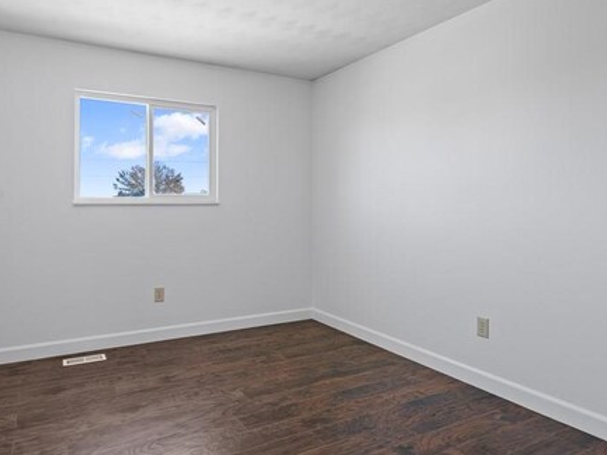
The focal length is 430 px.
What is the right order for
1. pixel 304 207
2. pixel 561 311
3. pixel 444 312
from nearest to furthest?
pixel 561 311 < pixel 444 312 < pixel 304 207

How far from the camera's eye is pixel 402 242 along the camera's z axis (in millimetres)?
3432

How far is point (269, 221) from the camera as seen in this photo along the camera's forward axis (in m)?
4.22

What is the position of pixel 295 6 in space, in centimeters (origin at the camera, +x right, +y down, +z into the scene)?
(-6, -142, 273)

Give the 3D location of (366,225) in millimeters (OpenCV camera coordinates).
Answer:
(529, -22, 3771)

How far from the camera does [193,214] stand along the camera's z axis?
381cm

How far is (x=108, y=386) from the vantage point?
272cm

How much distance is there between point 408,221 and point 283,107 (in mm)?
1763

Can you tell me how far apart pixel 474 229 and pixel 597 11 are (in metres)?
1.33

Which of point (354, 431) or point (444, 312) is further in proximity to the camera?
point (444, 312)

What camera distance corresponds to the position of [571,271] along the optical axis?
2407 millimetres

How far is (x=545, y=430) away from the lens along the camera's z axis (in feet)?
7.70

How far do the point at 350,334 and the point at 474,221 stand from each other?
5.34 feet

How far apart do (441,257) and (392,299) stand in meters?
0.62

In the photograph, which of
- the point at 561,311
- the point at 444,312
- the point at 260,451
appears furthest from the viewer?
the point at 444,312

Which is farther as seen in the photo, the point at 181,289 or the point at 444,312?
the point at 181,289

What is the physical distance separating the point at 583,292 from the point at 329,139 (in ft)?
8.20

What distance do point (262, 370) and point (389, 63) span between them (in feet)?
8.42

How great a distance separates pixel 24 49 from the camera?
119 inches

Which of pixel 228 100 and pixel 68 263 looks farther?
pixel 228 100

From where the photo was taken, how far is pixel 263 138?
13.6ft

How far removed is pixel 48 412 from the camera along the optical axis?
2.37 meters

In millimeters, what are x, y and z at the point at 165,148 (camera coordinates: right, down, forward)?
(-1232, -704, 3728)
